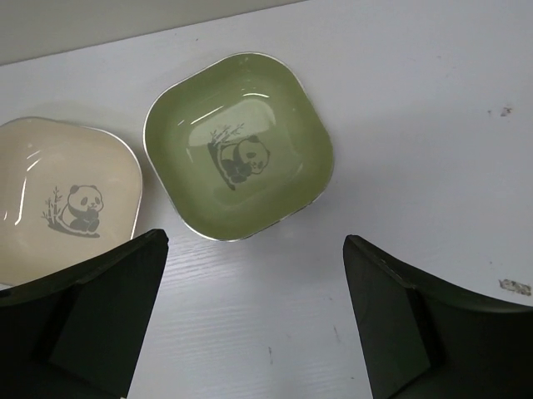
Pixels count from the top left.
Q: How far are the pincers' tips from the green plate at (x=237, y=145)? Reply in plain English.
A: Close to 17.1 cm.
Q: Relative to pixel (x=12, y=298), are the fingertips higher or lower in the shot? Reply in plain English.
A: In the shot, the fingertips appear higher than pixel (x=12, y=298).
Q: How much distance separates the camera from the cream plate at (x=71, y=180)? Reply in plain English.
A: About 30.1 cm from the camera.
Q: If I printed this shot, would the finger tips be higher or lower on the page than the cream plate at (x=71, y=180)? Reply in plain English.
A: The finger tips are lower in the shot.
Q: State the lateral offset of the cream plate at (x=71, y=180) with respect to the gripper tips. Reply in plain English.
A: 17.7 cm left, approximately.
